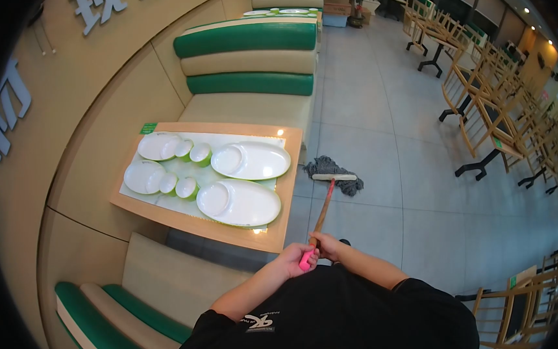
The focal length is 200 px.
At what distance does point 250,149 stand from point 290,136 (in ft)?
0.659

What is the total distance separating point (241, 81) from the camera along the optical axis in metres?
1.362

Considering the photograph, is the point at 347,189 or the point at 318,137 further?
the point at 318,137

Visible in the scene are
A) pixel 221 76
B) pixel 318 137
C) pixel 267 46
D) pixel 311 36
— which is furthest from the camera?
pixel 318 137

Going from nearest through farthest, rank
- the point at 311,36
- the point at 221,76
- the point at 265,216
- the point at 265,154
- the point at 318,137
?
1. the point at 265,216
2. the point at 265,154
3. the point at 311,36
4. the point at 221,76
5. the point at 318,137

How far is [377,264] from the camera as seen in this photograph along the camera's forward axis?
15.36 inches

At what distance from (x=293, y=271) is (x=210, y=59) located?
1.408m

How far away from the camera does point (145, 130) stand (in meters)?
1.062

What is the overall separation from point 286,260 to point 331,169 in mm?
1196

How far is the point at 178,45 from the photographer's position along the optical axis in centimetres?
112.7

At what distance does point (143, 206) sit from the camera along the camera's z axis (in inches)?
32.11

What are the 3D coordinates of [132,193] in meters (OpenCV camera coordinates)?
(-0.775, 0.096, 0.835)

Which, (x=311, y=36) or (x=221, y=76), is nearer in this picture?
(x=311, y=36)

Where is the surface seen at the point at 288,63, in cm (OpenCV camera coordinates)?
(5.3, -72.7, 115.6)

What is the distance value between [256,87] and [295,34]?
521mm

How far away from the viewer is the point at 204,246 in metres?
1.317

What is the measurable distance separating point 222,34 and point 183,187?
102.7 cm

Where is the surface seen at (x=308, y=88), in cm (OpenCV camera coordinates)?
(20.9, -62.3, 134.2)

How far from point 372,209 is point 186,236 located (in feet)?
4.678

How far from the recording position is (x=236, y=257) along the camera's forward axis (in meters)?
1.341

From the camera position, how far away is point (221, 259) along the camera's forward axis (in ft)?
4.490

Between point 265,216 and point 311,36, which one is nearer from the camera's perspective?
point 265,216

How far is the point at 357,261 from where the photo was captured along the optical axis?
1.424ft
